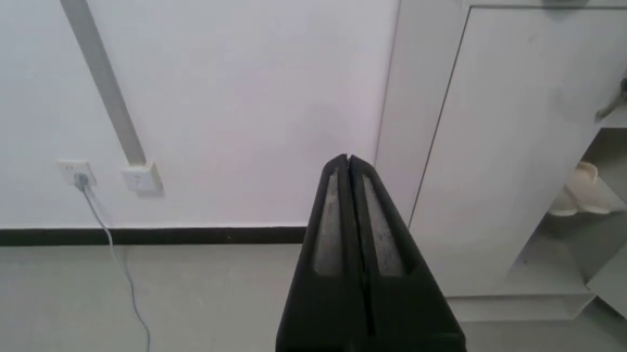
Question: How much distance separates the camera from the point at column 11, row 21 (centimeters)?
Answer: 66.7 centimeters.

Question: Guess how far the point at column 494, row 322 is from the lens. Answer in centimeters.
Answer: 95.0 centimeters.

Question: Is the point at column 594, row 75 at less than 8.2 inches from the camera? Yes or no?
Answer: No.

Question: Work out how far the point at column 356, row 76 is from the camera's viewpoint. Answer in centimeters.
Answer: 75.9 centimeters.

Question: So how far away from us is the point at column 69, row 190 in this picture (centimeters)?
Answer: 92.1 centimeters.

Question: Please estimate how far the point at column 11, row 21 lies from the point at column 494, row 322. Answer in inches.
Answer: 51.3 inches.

